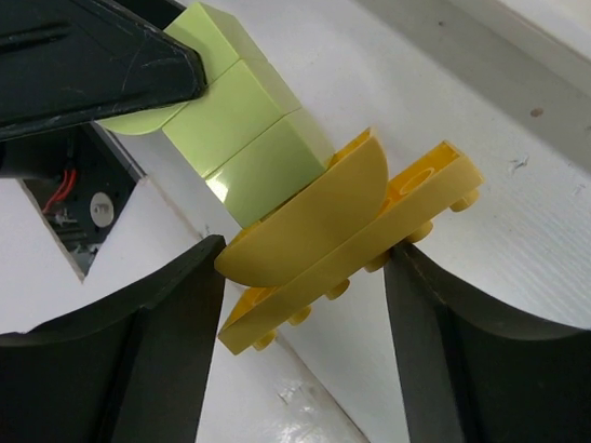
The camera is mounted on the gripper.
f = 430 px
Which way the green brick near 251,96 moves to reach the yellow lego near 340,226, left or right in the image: right.
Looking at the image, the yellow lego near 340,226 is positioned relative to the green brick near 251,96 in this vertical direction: down.
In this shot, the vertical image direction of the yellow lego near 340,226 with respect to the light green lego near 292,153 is down.
